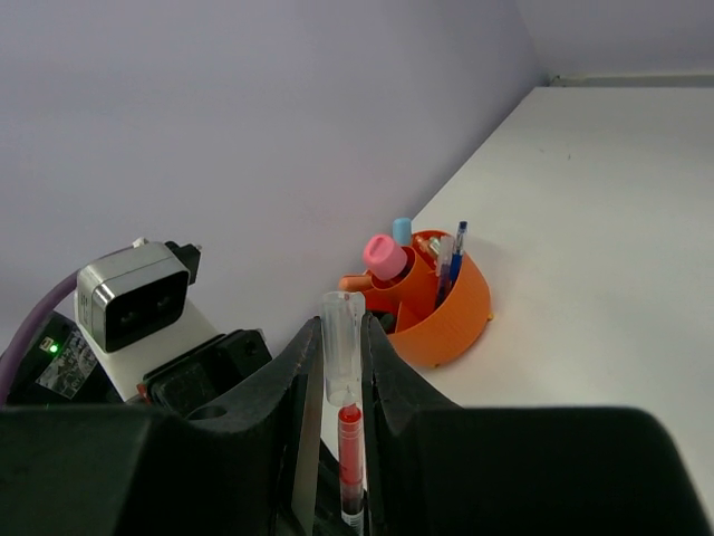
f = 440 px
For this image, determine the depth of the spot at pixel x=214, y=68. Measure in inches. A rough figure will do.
22
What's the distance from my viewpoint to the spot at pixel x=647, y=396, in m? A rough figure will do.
0.37
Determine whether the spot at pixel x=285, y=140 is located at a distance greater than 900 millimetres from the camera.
Nope
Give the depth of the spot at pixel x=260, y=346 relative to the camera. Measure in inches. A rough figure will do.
9
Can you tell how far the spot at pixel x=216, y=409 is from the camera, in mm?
76
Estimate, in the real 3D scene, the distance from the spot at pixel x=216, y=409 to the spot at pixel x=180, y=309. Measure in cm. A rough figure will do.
16
